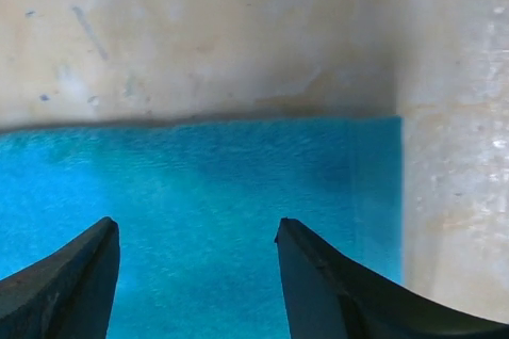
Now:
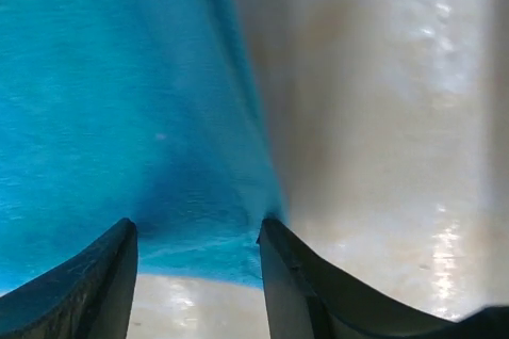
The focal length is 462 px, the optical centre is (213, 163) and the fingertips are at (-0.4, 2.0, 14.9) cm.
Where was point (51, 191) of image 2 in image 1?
[198, 289]
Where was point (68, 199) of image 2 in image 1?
[209, 300]
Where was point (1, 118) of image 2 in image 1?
[191, 223]
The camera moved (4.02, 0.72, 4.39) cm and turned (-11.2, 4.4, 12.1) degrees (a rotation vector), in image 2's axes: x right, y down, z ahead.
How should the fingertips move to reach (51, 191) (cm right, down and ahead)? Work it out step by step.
Match in image 1: (198, 289)
Lens distortion: small
Corrected for the turn = (198, 289) rotated by (11.2, -4.4, -12.1) degrees = (180, 201)
Shift in x = 180 - 51 = 129 px
Pixels from centre = 180 - 213 = -33 px
Depth = (focal length * move right - pixels from centre * move ahead) / shift = (462 * 4.02 - (-33) * 4.39) / 129 = (1857.24 - (-144.87)) / 129 = 2002.11 / 129 = 15.5 cm
Right of the camera = (x - centre x) * depth / focal length = (51 - 213) * 15.5 / 462 = -5.4 cm
Down from the camera = (y - centre y) * depth / focal length = (191 - 163) * 15.5 / 462 = 0.9 cm
Offset = (right, down, depth) - fingertips = (-5.4, 0.9, 15.5) - (-0.4, 2.0, 14.9) = (-5.0, -1.1, 0.6) cm
Between the fingers? no
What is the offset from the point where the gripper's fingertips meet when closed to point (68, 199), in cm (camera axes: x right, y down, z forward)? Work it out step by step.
Match in image 1: (209, 300)
Lens distortion: small
Corrected for the turn = (209, 300) rotated by (11.2, -4.4, -12.1) degrees = (193, 208)
Shift in x = 193 - 68 = 125 px
Pixels from centre = 193 - 213 = -20 px
Depth = (focal length * move right - pixels from centre * move ahead) / shift = (462 * 4.02 - (-20) * 4.39) / 125 = (1857.24 - (-87.8)) / 125 = 1945.04 / 125 = 15.6 cm
Right of the camera = (x - centre x) * depth / focal length = (68 - 213) * 15.6 / 462 = -4.9 cm
Down from the camera = (y - centre y) * depth / focal length = (199 - 163) * 15.6 / 462 = 1.2 cm
Offset = (right, down, depth) - fingertips = (-4.9, 1.2, 15.6) - (-0.4, 2.0, 14.9) = (-4.5, -0.8, 0.7) cm
Between the fingers? maybe
